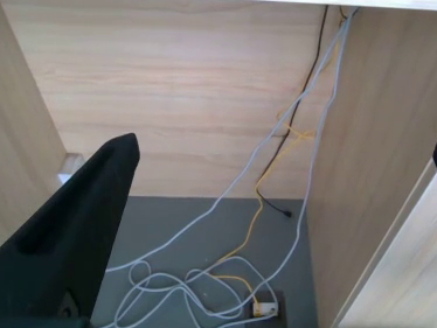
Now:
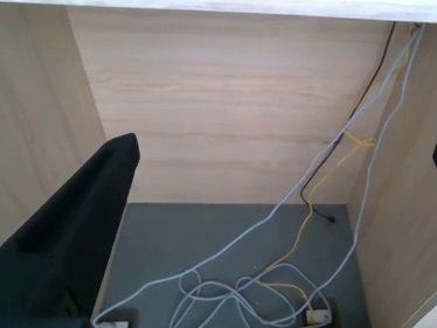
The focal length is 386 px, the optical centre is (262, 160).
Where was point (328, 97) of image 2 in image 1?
[270, 90]
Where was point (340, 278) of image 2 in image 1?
[290, 272]
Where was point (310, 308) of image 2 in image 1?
[255, 300]
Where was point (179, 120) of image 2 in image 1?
[126, 113]
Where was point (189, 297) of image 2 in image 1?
[137, 288]
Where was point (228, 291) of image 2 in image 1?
[176, 282]
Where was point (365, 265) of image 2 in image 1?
[315, 259]
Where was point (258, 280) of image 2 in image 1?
[208, 272]
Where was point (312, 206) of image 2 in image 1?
[264, 199]
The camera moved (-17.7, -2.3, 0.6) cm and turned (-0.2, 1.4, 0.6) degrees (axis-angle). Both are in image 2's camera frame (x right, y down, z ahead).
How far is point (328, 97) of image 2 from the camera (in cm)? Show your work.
In image 1: (270, 90)
Lens distortion: small
With the camera's turn undone = (270, 90) rotated by (0.2, -1.4, -0.6) degrees = (260, 89)
Parallax in x = 260 - 328 = -68 px
Pixels from centre = 260 - 262 = -2 px
Depth = (focal length × move right - pixels from centre × move ahead) / parallax = (386 × (-17.7) - (-2) × 0.6) / (-68) = (-6832.2 - (-1.2)) / (-68) = -6831 / (-68) = 100.5 cm
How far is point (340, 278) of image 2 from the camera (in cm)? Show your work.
In image 1: (290, 272)
Lens distortion: small
With the camera's turn undone = (290, 272) rotated by (0.2, -1.4, -0.6) degrees = (282, 270)
Parallax in x = 282 - 340 = -58 px
Pixels from centre = 282 - 262 = 20 px
Depth = (focal length × move right - pixels from centre × move ahead) / parallax = (386 × (-17.7) - 20 × 0.6) / (-58) = (-6832.2 - 12) / (-58) = -6844.2 / (-58) = 118.0 cm
